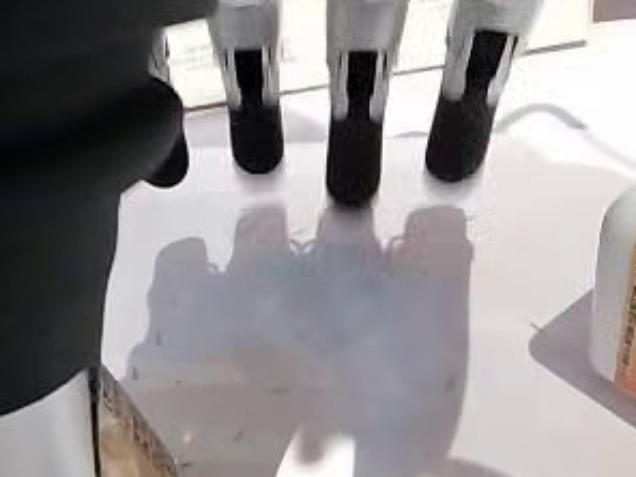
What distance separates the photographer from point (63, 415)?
64 mm

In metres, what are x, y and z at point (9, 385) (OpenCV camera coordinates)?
(-0.027, 0.013, 0.058)

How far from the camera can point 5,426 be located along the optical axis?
0.06 metres

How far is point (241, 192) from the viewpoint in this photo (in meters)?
0.18

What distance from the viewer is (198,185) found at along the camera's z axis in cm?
19.2

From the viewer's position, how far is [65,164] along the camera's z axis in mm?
51

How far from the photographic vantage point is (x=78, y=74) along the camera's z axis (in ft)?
0.17

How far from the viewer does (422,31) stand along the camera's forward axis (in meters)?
0.21

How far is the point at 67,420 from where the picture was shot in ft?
0.21

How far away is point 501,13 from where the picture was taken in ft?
0.40
